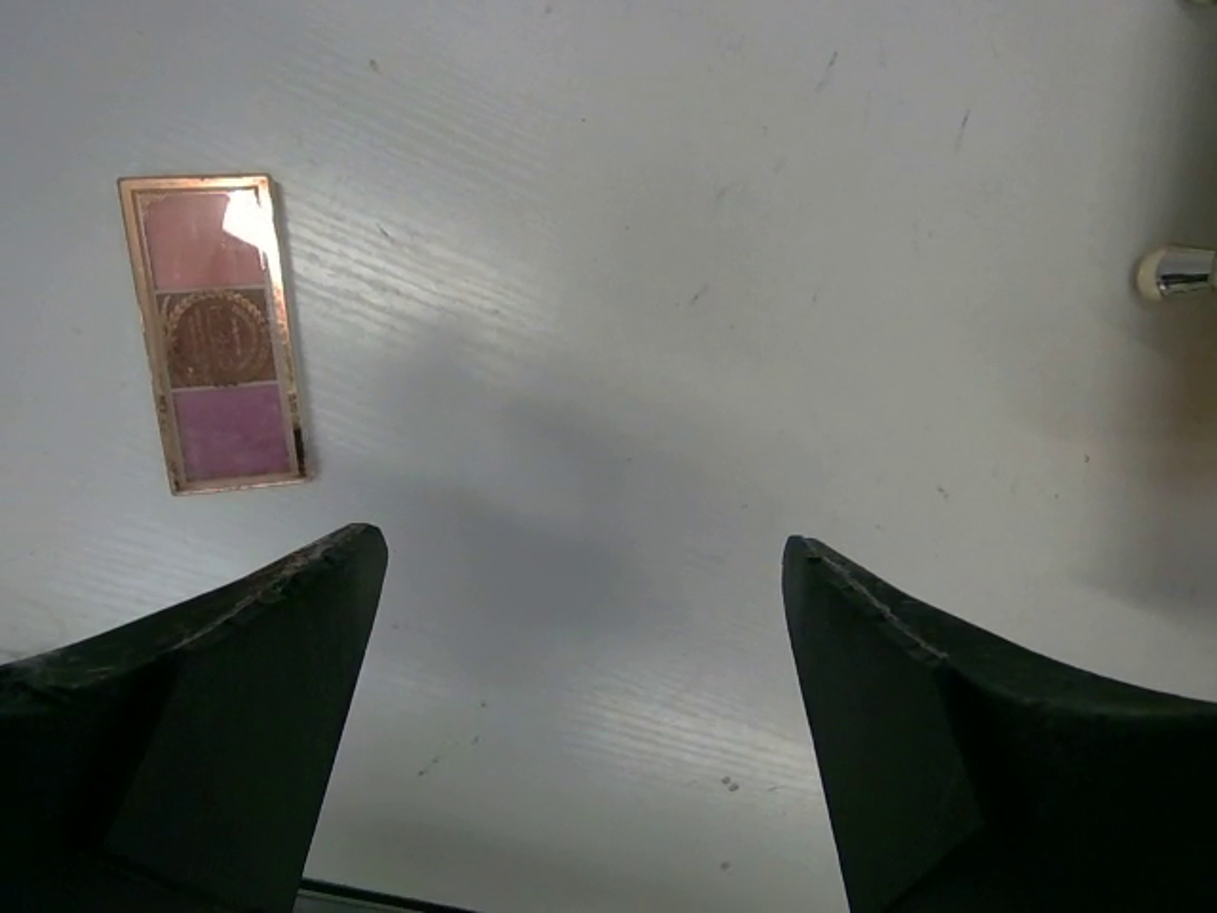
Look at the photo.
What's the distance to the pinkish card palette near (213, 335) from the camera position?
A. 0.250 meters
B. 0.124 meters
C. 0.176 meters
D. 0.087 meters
A
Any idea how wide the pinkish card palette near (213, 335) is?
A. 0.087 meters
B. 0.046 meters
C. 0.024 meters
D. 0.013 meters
B
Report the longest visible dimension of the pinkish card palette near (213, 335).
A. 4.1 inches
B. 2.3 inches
A
